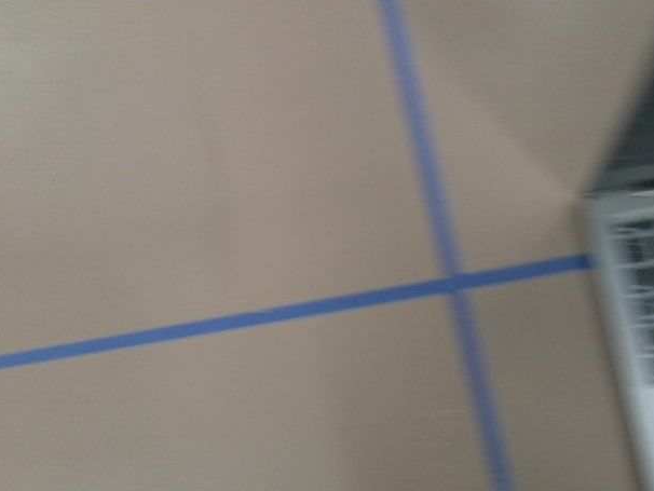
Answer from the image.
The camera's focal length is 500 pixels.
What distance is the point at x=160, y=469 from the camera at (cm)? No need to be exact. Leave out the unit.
37
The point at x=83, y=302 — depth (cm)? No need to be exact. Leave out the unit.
38
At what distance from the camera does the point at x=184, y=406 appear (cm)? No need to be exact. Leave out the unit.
36
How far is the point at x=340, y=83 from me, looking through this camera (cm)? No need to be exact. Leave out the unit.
35
